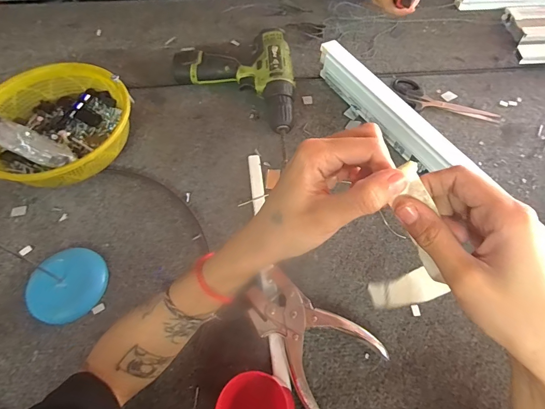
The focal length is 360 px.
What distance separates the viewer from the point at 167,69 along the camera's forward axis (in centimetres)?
61.9

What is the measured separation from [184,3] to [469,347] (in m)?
0.747

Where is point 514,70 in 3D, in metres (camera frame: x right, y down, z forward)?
(0.425, -0.236, 0.590)

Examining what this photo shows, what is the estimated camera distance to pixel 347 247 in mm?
451

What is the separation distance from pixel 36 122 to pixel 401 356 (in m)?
0.577

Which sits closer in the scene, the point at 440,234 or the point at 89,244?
the point at 440,234

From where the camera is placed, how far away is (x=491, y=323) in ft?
0.602

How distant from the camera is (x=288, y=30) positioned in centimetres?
67.1

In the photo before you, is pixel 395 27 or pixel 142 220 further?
pixel 395 27

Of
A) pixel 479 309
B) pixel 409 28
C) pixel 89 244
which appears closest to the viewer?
pixel 479 309

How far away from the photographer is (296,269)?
437 mm

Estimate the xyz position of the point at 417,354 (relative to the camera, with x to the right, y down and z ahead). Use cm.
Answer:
(15.9, 16.3, 38.5)

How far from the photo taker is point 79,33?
67.6cm

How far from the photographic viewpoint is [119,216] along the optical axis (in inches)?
18.99

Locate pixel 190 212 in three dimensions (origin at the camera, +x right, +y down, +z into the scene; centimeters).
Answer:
(-10.7, 0.9, 48.6)

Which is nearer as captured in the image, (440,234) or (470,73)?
(440,234)

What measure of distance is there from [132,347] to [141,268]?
14.9 centimetres

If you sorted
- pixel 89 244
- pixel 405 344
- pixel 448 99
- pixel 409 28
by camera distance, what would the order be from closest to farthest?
pixel 405 344, pixel 89 244, pixel 448 99, pixel 409 28

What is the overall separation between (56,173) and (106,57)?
298 millimetres

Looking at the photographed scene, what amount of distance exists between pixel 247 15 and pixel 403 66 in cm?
31.8

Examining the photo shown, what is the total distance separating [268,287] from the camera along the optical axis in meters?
0.411

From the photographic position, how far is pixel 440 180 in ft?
0.664

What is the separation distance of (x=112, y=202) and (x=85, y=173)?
49mm
